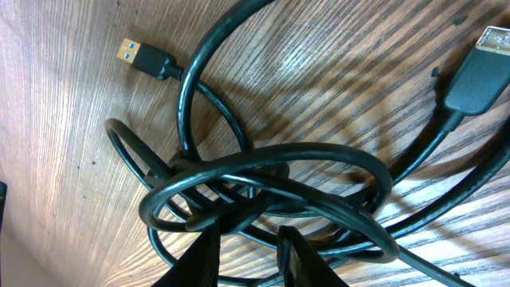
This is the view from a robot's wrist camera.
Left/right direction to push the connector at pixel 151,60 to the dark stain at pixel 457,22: right.
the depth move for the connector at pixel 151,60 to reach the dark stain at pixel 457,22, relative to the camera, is closer
